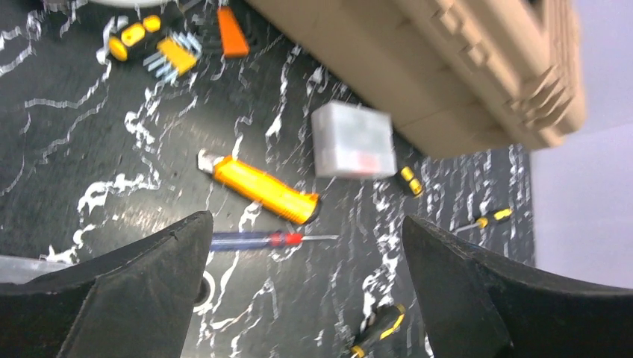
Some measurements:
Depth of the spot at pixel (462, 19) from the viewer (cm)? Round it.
~30 cm
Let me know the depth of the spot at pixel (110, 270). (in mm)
~80 mm
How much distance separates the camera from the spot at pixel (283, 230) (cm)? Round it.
~36 cm
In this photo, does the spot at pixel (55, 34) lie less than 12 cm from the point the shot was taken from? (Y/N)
N
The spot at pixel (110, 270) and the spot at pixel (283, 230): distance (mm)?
~277 mm
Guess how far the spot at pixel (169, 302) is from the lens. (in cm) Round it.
~11 cm
